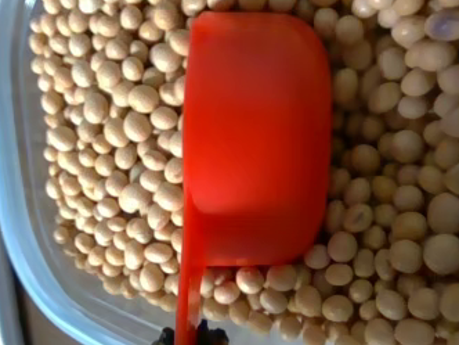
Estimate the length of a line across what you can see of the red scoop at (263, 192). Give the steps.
Real size ≈ 3.0 cm
Endpoints: (184, 189), (324, 195)
Size in the image = √((324 − 184)² + (195 − 189)²) = 140 px
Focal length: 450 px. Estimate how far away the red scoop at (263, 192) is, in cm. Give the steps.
Depth = focal length × real size / size in the image = 450 × 3.0 / 140 = 9.6 cm
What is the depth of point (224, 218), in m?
0.094
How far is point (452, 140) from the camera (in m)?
0.081
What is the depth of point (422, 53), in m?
0.080
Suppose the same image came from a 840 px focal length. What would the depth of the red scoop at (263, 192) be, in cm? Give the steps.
Depth = focal length × real size / size in the image = 840 × 3.0 / 140 = 18.0 cm
